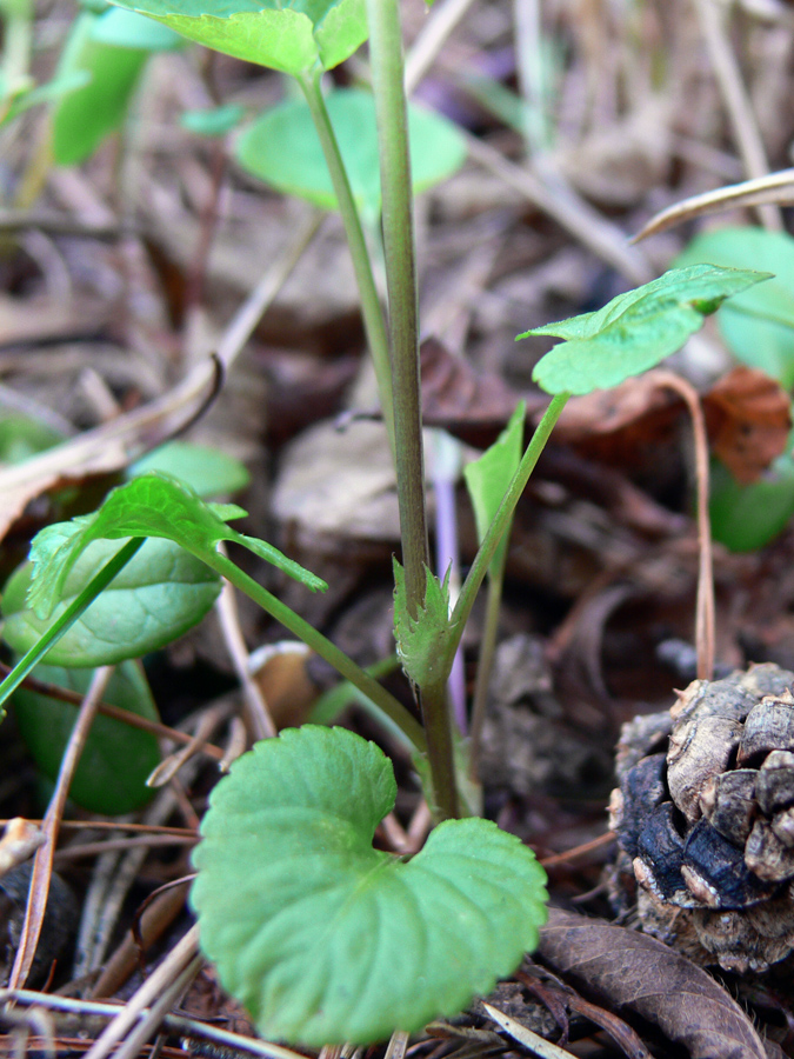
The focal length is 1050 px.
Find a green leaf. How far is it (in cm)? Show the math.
Pixel: (353, 896)
Edges: (201, 828), (512, 966)
Span in the image = √((512 − 201)² + (966 − 828)²) = 340 px
True span ≈ 2.6 cm
Distance = focal length × true span / span in the image = 1050 × 2.6 / 340 = 8.0 cm
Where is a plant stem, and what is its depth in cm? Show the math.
Pixel: (353, 244)
Edges: (314, 74), (395, 463)
Span in the image = √((395 − 314)² + (463 − 74)²) = 397 px
True span ≈ 3.9 cm
Distance = focal length × true span / span in the image = 1050 × 3.9 / 397 = 10.3 cm
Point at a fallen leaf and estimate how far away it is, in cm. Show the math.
Pixel: (467, 397)
Edges: (421, 370), (531, 415)
Span in the image = √((531 − 421)² + (415 − 370)²) = 119 px
True span ≈ 1.5 cm
Distance = focal length × true span / span in the image = 1050 × 1.5 / 119 = 13.2 cm
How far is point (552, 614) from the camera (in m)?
0.143
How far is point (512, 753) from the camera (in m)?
0.122
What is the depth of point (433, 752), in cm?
9.8
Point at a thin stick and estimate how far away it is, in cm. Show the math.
Pixel: (51, 831)
Edges: (13, 986), (98, 668)
Span in the image = √((98 − 13)² + (986 − 668)²) = 329 px
True span ≈ 3.1 cm
Distance = focal length × true span / span in the image = 1050 × 3.1 / 329 = 9.9 cm
